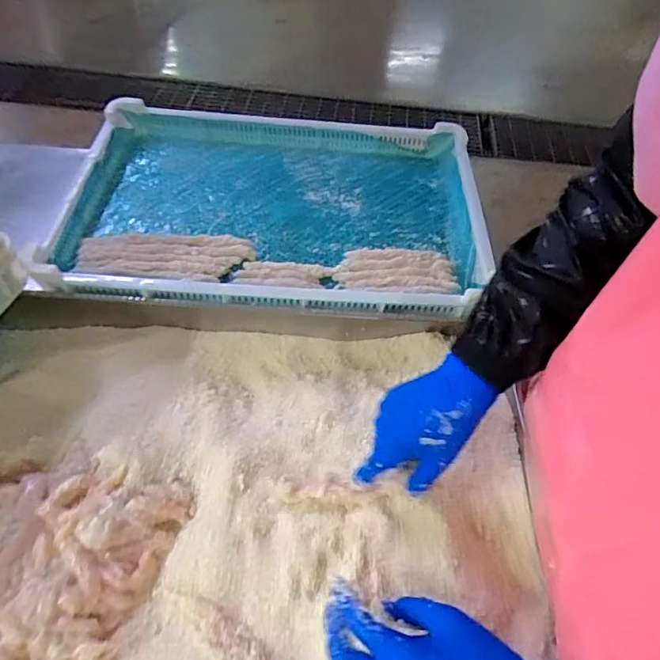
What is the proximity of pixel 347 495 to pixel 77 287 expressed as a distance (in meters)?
0.414

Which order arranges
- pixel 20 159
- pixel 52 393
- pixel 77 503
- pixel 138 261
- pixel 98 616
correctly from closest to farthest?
pixel 98 616 < pixel 77 503 < pixel 52 393 < pixel 138 261 < pixel 20 159

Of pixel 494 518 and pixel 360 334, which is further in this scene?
pixel 360 334

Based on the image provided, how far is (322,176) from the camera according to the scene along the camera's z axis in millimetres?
787

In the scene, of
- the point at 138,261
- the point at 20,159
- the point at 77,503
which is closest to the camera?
the point at 77,503

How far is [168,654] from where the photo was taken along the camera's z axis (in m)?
0.420

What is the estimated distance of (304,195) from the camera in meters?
0.744

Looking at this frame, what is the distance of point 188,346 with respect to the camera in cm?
61.5

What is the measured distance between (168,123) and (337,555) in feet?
2.376

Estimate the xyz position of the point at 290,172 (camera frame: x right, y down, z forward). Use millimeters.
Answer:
(-64, -257, 777)

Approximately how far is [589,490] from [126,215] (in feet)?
2.217

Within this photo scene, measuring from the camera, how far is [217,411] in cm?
57.2

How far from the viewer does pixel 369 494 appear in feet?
1.590

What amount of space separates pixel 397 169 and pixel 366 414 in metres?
0.456

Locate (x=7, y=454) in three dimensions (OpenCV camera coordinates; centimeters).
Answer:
(-34.0, 13.1, 50.1)

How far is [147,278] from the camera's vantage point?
1.902 feet

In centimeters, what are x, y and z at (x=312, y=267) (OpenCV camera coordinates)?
(-2.4, -8.4, 63.7)

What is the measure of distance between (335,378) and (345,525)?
7.40 inches

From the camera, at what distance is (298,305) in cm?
59.6

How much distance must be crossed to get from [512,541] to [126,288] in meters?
0.517

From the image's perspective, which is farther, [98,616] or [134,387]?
[134,387]

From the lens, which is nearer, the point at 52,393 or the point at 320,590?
the point at 320,590

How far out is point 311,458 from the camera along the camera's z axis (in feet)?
1.757
